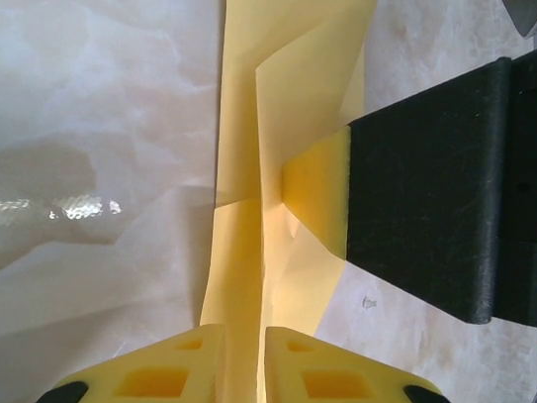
What's the left-right, up-down, front-back correction to get the jaws on the yellow paper sheet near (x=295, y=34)? No need to be exact.
Answer:
Right 0.02 meters, up 0.06 meters, forward 0.10 meters.
